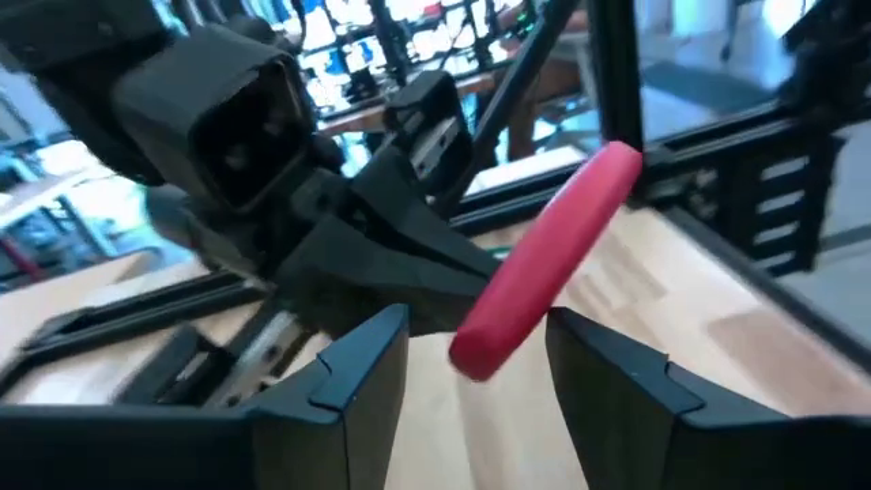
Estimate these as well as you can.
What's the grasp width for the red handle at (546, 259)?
13mm

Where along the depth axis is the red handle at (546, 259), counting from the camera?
96mm

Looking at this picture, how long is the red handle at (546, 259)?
67mm

